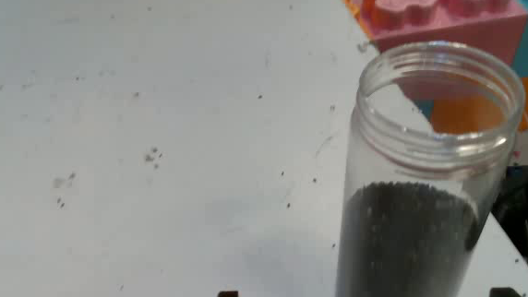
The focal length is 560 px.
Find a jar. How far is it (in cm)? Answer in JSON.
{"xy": [438, 111], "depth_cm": 23.1}
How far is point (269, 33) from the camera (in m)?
0.58
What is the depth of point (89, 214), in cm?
42.9
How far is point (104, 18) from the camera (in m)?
0.63
